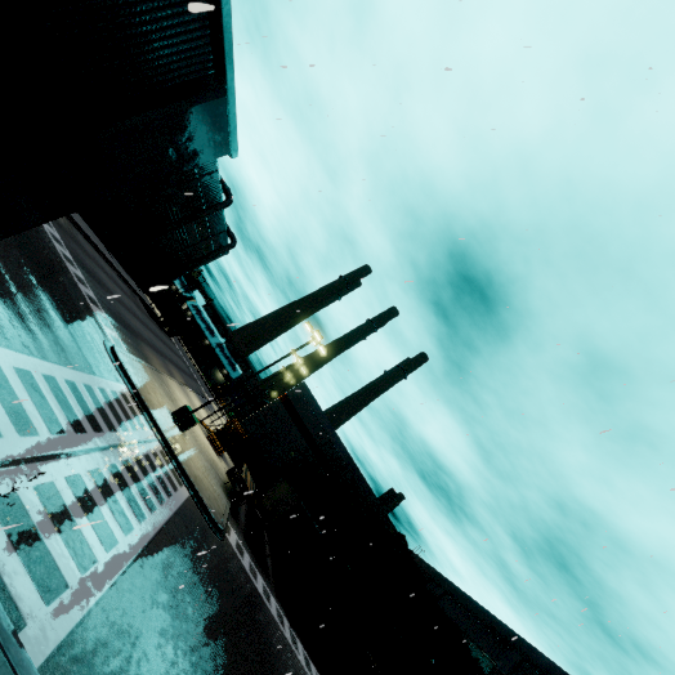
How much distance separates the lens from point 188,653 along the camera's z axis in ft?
34.2

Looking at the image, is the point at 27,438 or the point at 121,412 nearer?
the point at 27,438

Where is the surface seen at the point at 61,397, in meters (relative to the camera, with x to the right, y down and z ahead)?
(-7.54, 1.59, 12.01)

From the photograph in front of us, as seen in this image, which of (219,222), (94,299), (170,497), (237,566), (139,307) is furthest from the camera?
(219,222)

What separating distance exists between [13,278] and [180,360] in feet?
175

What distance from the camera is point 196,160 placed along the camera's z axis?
458 centimetres

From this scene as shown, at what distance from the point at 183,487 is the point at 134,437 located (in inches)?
164

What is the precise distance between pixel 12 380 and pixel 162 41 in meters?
9.39

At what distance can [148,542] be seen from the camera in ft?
39.3

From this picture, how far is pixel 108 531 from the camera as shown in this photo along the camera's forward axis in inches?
399

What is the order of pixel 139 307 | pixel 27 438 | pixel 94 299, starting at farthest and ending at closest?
pixel 139 307 > pixel 94 299 > pixel 27 438

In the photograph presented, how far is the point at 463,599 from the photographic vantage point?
33847 millimetres

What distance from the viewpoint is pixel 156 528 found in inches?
519

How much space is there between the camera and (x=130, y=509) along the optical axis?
12.1 m

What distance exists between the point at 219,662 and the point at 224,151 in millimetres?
13155

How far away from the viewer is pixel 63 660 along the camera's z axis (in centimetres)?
650

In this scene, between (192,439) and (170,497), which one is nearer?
(170,497)

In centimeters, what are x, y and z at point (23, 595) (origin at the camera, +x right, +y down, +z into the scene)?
(-448, 368, 648)

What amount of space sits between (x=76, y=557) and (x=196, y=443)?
21.2m

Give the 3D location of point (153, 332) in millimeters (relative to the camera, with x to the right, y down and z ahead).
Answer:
(-20808, -706, 48757)

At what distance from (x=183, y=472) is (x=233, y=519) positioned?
8.81 m

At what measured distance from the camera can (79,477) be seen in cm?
1028

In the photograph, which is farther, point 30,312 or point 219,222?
point 219,222
